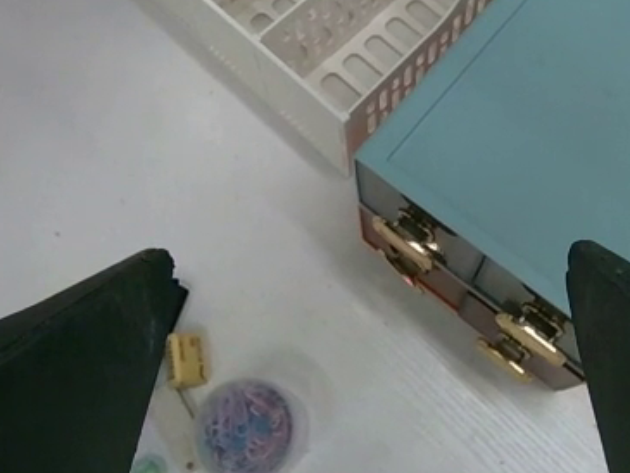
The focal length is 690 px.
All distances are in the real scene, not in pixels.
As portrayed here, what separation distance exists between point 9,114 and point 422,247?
0.348 metres

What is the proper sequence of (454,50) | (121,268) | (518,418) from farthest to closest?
(518,418), (454,50), (121,268)

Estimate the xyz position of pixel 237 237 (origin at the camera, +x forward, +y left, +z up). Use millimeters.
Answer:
(484, 53, 0)

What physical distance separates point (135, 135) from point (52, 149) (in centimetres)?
6.0

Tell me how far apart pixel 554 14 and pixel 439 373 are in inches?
9.20

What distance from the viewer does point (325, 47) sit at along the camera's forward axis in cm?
49.5

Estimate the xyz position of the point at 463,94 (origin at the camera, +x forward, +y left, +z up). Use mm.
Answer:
(340, -76, 73)

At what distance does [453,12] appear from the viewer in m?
0.414

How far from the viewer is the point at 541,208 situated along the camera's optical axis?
318mm

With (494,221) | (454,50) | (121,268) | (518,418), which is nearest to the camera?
(121,268)

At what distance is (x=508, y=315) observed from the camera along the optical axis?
0.334 meters

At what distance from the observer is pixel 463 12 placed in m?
0.425

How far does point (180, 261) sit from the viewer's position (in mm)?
483

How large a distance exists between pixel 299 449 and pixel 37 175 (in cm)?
27.0

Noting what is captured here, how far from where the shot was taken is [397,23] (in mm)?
517

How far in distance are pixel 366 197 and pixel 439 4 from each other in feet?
0.734

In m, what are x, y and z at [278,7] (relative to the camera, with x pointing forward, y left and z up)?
(0.531, 0.029, 0.180)

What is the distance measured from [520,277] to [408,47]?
0.259m

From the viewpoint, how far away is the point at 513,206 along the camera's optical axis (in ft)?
1.050

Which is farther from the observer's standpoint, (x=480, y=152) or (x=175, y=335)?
(x=175, y=335)

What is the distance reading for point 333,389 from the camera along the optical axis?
0.448 m

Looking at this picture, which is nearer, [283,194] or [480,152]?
[480,152]

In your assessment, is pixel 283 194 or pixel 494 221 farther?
pixel 283 194
